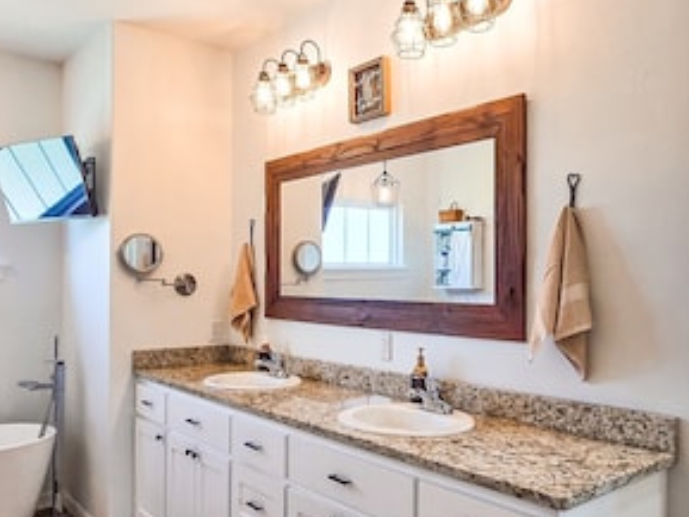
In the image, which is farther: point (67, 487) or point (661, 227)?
point (67, 487)

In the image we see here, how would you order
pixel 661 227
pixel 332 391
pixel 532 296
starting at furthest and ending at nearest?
pixel 332 391 > pixel 532 296 > pixel 661 227

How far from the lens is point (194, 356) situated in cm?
349

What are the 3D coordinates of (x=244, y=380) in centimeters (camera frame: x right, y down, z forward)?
(-46, 57, 307)

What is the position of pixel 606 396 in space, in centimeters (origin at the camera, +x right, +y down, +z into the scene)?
(77, 40, 181)

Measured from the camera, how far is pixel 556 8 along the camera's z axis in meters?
2.01

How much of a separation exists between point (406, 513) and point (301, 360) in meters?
1.39

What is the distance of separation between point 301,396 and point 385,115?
1164mm

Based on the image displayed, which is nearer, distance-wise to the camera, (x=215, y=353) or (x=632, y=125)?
(x=632, y=125)

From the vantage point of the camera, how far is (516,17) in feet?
7.02

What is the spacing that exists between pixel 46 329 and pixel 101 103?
132 cm

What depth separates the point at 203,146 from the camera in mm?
3557

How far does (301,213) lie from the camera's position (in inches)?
122

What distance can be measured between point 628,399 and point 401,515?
0.72 metres

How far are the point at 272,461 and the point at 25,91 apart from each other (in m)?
2.71

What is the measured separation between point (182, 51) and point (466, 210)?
197cm

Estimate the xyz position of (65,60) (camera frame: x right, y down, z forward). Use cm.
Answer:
(-155, -110, 389)

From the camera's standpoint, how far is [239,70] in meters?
3.60

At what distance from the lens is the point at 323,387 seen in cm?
281

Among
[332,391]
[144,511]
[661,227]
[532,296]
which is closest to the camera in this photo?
[661,227]

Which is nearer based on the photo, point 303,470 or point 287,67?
point 303,470

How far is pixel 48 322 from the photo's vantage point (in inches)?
150

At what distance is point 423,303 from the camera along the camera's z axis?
2.43 m
